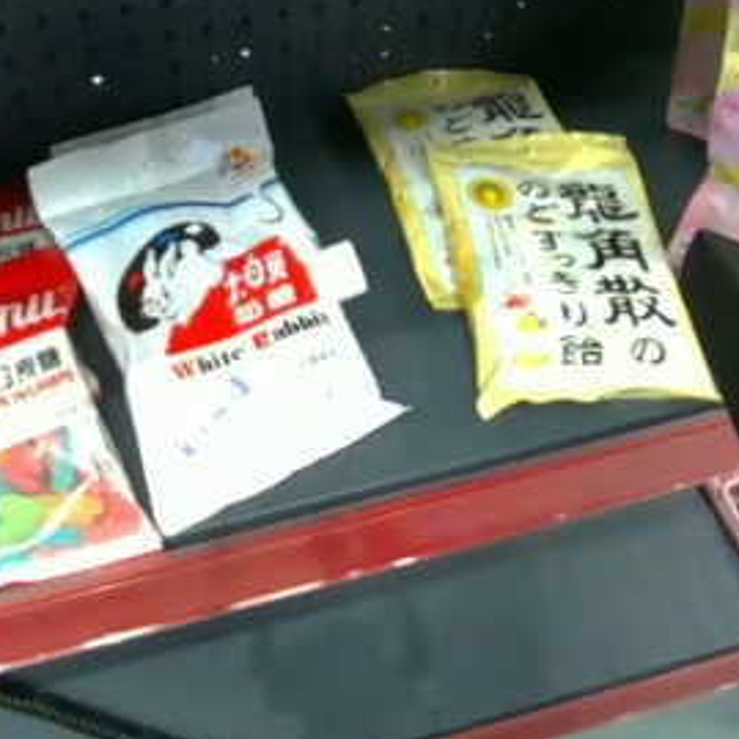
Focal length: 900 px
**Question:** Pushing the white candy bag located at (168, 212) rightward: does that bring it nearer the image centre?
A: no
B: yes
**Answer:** B

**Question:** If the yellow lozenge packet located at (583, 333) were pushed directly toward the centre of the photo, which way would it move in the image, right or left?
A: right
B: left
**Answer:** B

